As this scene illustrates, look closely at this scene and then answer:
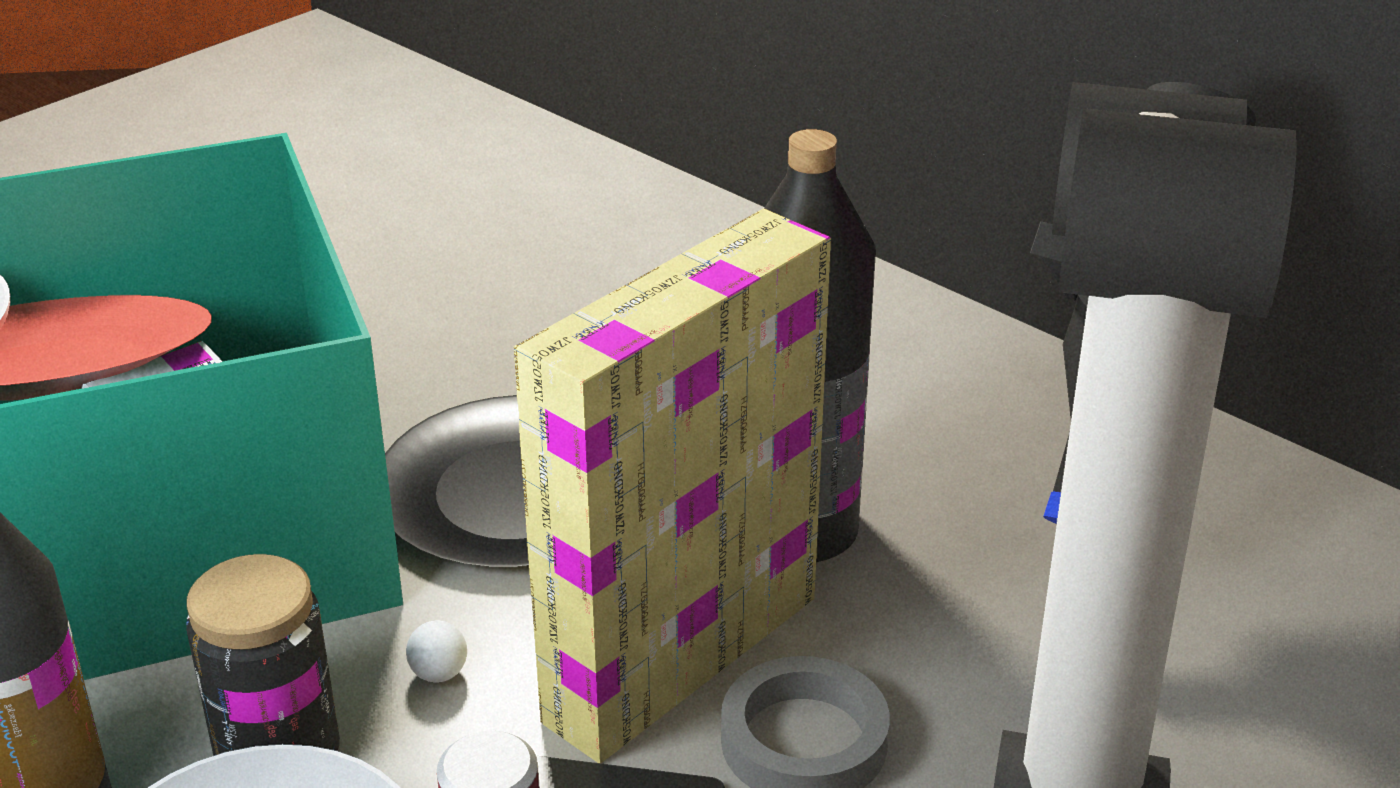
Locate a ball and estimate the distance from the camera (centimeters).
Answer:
(436, 651), 117.8 centimeters

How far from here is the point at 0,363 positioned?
4.123 feet

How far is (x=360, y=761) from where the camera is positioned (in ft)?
3.492

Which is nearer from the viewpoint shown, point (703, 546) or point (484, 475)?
point (703, 546)

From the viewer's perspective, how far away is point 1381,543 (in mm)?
1318

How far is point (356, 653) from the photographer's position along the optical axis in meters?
1.225

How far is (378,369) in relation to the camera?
1.504 meters

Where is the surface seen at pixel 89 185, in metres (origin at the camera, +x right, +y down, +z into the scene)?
(-0.444, -0.152, 1.334)

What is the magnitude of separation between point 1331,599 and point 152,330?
84.5cm

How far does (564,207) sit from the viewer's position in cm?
172.8

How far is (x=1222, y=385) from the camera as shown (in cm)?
144.3

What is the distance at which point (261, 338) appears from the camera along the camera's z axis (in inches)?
57.19

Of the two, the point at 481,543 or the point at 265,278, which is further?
the point at 265,278

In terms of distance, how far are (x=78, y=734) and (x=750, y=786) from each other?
39.6 centimetres

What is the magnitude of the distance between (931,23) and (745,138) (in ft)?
0.871

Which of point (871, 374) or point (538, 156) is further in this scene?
point (538, 156)

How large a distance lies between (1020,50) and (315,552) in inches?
26.39

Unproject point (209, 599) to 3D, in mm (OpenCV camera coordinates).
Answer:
(-285, 120, 1067)
